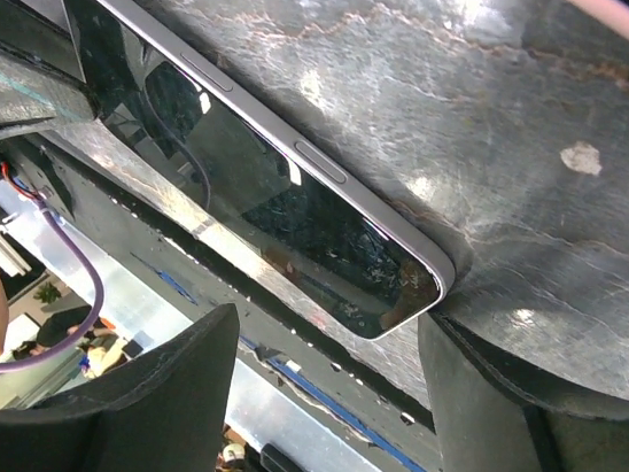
[request] How far away does the phone near x=344, y=248 sit from the point where this was shot?
a: 0.575 metres
b: 0.139 metres
c: 0.223 metres
d: 0.358 metres
[reply] b
[request] Measure the sideways offset of the phone near x=344, y=248 from the jaws.
[reply] Right by 0.005 metres.
